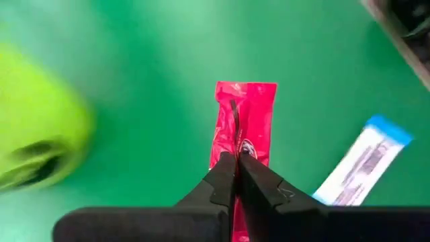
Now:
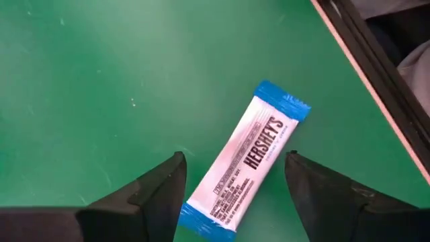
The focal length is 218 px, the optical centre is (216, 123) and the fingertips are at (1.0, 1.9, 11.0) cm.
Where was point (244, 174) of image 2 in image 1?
[359, 179]
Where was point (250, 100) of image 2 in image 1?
[362, 130]
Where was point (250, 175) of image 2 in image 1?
[363, 181]
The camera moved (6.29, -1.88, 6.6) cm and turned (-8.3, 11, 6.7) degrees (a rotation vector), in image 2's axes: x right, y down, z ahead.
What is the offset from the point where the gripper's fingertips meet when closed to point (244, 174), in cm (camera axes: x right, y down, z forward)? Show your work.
In image 1: (359, 179)
Lens distortion: small
With the camera's turn undone = (359, 179) rotated by (8.3, -11, -6.7) degrees = (306, 130)
Disparity in x = 306 - 244 = 62 px
Pixels from centre = 306 - 216 = 90 px
Depth = (focal length * move right - pixels from centre * move ahead) / disparity = (218 * 6.29 - 90 * 6.6) / 62 = (1371.22 - 594) / 62 = 777.22 / 62 = 12.5 cm
Right of the camera = (x - centre x) * depth / focal length = (244 - 216) * 12.5 / 218 = 1.6 cm
Down from the camera = (y - centre y) * depth / focal length = (174 - 123) * 12.5 / 218 = 2.9 cm
Offset = (right, down, depth) - fingertips = (1.6, 2.9, 12.5) - (1.0, 1.9, 11.0) = (0.6, 1.0, 1.5) cm
Between the fingers? maybe
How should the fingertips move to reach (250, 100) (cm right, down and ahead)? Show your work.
In image 1: (362, 130)
Lens distortion: small
With the camera's turn undone = (362, 130) rotated by (8.3, -11, -6.7) degrees = (307, 86)
Disparity in x = 307 - 250 = 57 px
Pixels from centre = 307 - 216 = 91 px
Depth = (focal length * move right - pixels from centre * move ahead) / disparity = (218 * 6.29 - 91 * 6.6) / 57 = (1371.22 - 600.6) / 57 = 770.62 / 57 = 13.5 cm
Right of the camera = (x - centre x) * depth / focal length = (250 - 216) * 13.5 / 218 = 2.1 cm
Down from the camera = (y - centre y) * depth / focal length = (100 - 123) * 13.5 / 218 = -1.4 cm
Offset = (right, down, depth) - fingertips = (2.1, -1.4, 13.5) - (1.0, 1.9, 11.0) = (1.1, -3.3, 2.5) cm
Between the fingers? no
